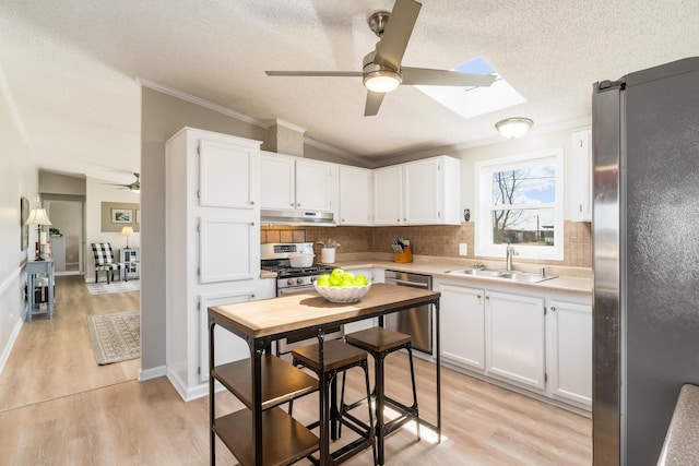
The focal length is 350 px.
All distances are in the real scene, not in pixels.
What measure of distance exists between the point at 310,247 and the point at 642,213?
3580 millimetres

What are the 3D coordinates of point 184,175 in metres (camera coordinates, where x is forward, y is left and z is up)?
(2.85, 1.34, 0.47)

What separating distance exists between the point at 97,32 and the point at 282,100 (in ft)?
4.73

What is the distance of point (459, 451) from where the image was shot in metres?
2.12

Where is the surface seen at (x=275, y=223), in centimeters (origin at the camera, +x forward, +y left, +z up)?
(364, 76, 10)

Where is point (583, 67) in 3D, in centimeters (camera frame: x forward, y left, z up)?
(224, -149, 106)

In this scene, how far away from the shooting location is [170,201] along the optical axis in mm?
3148

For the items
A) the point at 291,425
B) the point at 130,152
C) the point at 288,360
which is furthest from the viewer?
the point at 130,152

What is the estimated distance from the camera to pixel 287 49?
249cm

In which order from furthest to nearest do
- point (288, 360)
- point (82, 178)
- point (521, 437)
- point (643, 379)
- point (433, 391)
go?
point (82, 178) → point (288, 360) → point (433, 391) → point (521, 437) → point (643, 379)

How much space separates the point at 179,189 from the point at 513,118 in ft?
9.26

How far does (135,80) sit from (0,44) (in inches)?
34.2

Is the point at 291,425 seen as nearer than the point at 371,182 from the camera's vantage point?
Yes

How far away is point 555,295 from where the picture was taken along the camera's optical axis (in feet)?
8.62

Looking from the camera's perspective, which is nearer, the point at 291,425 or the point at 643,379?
the point at 643,379

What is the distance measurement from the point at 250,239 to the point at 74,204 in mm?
9923

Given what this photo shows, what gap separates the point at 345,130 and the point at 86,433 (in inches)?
134

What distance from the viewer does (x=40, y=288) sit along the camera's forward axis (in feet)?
18.3

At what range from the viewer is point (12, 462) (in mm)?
2016

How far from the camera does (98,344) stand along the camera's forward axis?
13.3ft

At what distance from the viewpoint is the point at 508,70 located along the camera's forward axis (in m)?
2.37

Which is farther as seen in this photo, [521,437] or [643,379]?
[521,437]

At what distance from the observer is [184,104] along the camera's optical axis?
3400 mm
